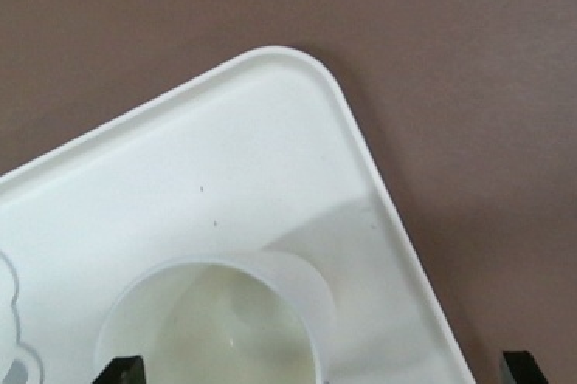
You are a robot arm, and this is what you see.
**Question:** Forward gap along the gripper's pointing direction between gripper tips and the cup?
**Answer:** 10.7 cm

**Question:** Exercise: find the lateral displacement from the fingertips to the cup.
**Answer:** left: 4.9 cm

